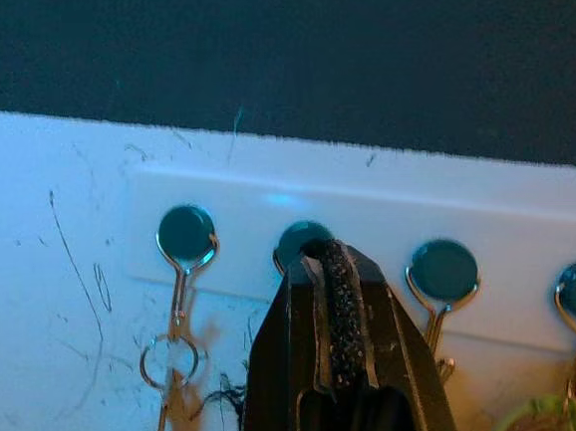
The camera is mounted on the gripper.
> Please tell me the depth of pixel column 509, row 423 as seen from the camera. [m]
About 0.112 m.
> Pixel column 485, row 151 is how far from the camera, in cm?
About 11.9 cm.
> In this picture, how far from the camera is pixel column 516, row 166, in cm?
About 11.6 cm.
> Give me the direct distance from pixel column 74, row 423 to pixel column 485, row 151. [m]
About 0.162 m.
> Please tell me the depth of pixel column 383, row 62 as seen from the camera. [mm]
About 125 mm.
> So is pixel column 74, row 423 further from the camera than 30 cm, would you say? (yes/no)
No.
